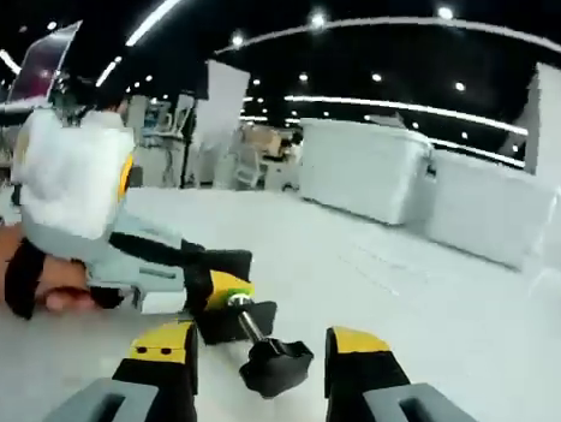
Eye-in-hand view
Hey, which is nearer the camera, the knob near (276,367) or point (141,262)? knob near (276,367)
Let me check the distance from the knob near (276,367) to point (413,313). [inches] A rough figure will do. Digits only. 8
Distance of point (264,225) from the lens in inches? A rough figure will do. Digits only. 19
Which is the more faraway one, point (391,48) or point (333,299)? point (391,48)
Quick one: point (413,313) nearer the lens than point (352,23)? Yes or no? yes
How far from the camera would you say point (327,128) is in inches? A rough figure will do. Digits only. 30
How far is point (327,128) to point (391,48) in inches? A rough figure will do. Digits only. 137
